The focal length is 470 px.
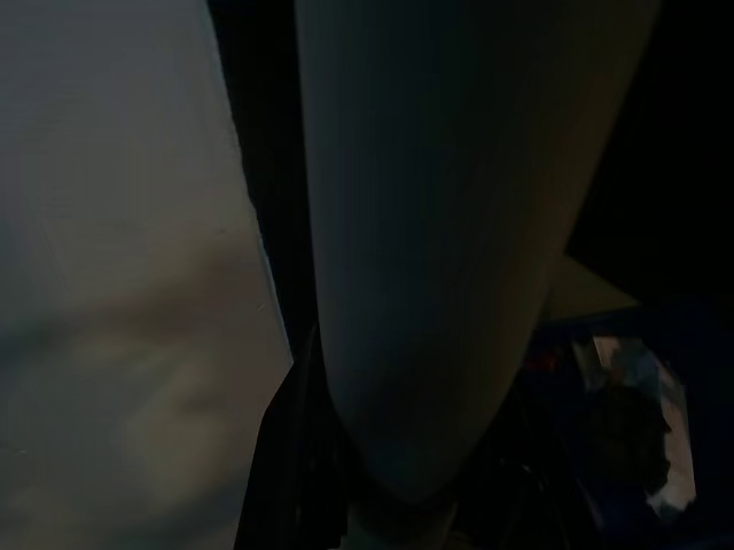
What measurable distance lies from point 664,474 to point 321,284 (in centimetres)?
64.8

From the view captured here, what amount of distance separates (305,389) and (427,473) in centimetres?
2.2

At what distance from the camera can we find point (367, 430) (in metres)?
0.066

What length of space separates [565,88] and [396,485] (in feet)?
0.198

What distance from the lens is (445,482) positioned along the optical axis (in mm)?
73

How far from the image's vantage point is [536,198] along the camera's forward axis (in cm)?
4.6

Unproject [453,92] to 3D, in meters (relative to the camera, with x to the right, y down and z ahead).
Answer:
(0.007, -0.015, 0.040)

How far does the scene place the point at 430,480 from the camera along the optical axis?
7.1 centimetres

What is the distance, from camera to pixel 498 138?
1.65 inches

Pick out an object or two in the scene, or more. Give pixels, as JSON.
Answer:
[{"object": "pale broom handle", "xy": [446, 229]}]

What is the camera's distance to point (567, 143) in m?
0.043

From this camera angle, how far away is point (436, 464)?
0.069 m

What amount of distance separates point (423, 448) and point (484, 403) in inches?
0.43

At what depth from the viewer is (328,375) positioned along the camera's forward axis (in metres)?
0.068

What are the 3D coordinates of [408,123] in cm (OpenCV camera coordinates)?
(0.3, -1.4, 4.2)
